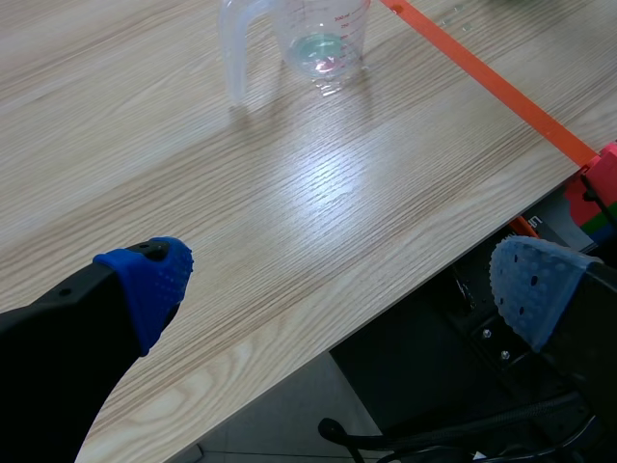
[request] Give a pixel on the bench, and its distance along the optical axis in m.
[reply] (290, 193), 0.29 metres
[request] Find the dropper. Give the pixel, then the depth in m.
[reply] I'd need a view that shows the dropper, and this one doesn't.
